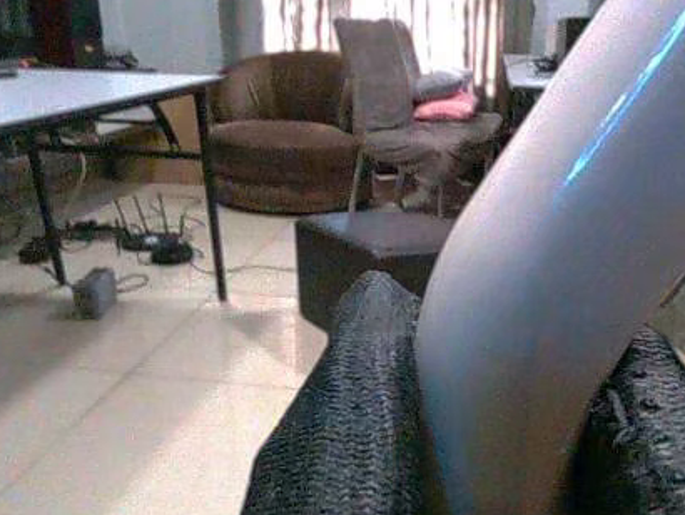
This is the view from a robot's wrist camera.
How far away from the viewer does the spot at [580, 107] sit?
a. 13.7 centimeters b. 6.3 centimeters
b. 6.3 centimeters
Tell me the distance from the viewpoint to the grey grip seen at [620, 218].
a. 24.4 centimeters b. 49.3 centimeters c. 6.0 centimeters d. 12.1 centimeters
c. 6.0 centimeters
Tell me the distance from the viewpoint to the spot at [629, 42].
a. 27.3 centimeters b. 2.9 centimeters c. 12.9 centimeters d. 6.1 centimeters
d. 6.1 centimeters
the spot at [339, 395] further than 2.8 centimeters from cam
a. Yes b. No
a. Yes
